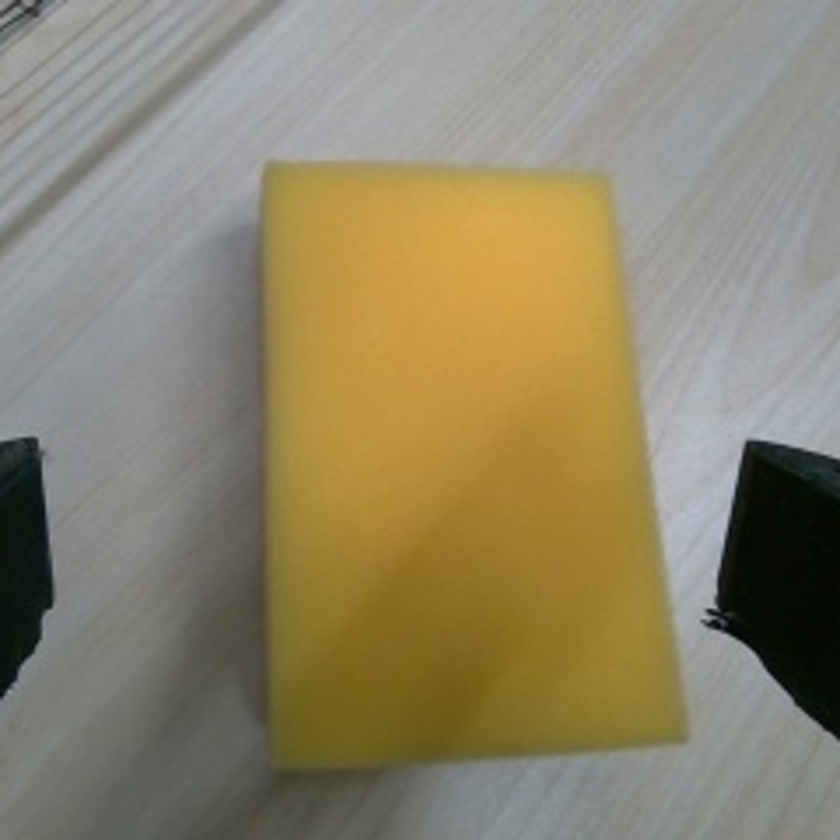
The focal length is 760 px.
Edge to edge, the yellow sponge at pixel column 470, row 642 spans 6.8 cm.
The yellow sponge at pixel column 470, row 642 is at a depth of 12.9 cm.
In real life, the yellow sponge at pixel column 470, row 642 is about 10.6 cm long.
